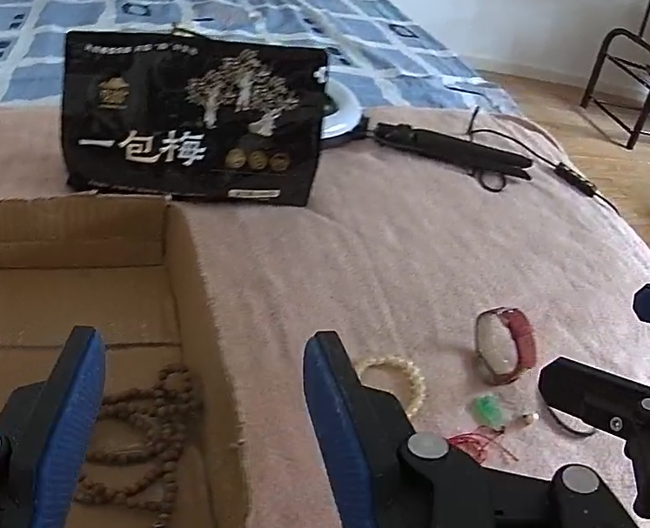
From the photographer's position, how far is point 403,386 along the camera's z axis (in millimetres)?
383

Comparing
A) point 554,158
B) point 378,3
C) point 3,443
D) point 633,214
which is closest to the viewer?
point 3,443

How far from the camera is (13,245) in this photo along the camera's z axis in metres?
0.35

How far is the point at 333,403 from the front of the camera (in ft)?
0.33

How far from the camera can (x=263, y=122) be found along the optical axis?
0.47 m

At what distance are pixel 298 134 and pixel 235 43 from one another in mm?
100

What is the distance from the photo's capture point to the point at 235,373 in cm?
35.9

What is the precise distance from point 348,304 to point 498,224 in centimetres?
23.6

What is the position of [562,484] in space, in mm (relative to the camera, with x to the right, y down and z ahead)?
(41, 37, 78)

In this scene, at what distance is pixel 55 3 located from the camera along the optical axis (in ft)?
2.89

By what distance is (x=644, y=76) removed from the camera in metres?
1.74

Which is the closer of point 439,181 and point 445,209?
point 445,209

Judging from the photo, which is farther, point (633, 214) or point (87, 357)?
point (633, 214)

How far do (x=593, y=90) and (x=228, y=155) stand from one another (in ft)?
6.68

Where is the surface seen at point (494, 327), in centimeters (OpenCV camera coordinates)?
(13.8, 5.2, 41.7)

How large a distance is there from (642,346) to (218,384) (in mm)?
429

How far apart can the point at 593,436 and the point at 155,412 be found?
33.7 centimetres

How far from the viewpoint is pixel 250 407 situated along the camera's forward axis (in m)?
0.34

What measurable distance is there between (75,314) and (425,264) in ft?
1.00

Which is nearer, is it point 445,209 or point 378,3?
point 445,209

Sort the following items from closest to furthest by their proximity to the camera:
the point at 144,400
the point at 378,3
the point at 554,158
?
the point at 144,400 < the point at 554,158 < the point at 378,3

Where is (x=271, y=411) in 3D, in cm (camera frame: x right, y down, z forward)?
(-3.2, 9.7, 34.3)

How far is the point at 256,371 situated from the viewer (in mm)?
364
